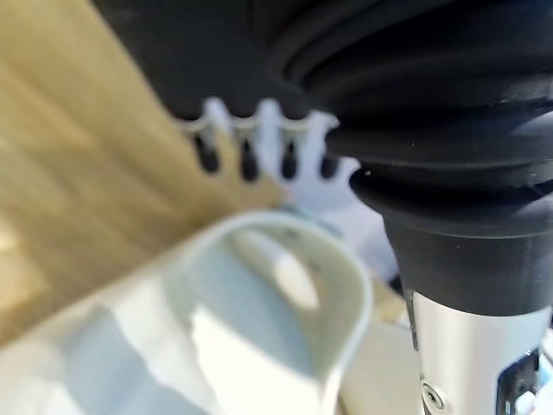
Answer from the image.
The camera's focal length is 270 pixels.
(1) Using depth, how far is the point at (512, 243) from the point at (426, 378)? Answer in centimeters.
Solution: 7.6 cm
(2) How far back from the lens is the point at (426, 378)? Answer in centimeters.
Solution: 11.6 cm
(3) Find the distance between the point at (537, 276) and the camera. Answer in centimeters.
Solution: 7.6 cm
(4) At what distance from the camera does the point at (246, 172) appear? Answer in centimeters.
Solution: 16.1 cm
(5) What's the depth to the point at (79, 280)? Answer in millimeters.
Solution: 212 mm
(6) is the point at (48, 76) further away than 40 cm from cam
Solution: no
